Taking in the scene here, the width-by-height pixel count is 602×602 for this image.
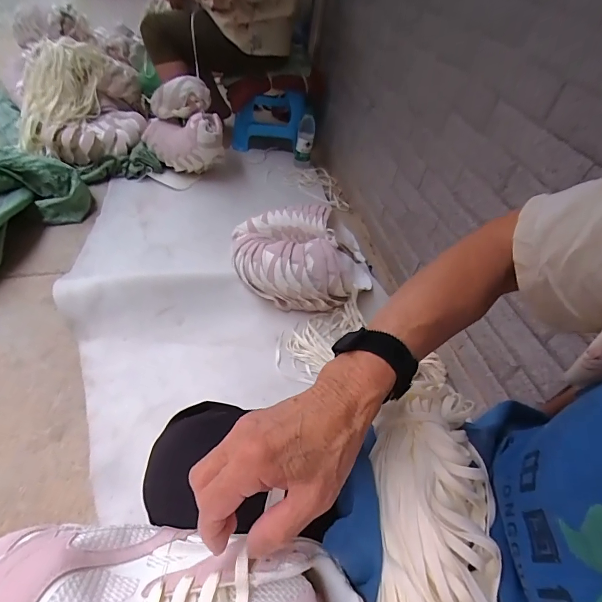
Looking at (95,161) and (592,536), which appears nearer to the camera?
(592,536)

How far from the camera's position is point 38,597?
0.680 ft

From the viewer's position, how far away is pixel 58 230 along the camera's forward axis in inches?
46.44

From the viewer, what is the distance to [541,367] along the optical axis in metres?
0.636

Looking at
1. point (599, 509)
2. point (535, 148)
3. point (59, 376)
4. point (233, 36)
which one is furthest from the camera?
point (233, 36)

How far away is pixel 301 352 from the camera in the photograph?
921 mm

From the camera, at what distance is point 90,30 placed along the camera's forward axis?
1.945 m

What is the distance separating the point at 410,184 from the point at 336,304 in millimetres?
366

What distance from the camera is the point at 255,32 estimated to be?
1.392m

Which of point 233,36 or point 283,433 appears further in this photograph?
point 233,36

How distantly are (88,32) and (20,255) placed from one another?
4.820 feet

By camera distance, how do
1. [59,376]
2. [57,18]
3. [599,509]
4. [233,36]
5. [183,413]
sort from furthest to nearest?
1. [57,18]
2. [233,36]
3. [59,376]
4. [183,413]
5. [599,509]

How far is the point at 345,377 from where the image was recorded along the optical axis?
0.856ft

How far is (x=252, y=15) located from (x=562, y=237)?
58.67 inches

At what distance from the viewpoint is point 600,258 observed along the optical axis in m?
0.241

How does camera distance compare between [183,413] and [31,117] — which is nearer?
[183,413]

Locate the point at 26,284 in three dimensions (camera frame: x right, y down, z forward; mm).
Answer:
(-747, -45, 1031)

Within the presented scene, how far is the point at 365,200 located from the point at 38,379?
3.752ft

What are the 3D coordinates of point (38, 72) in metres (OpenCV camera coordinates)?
(-0.920, -0.799, 1.325)

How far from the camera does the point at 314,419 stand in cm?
24.0

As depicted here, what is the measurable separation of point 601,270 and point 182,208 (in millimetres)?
1403

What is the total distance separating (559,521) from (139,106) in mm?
1845

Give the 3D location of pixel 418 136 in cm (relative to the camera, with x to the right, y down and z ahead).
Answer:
(30.9, -43.3, 100.0)
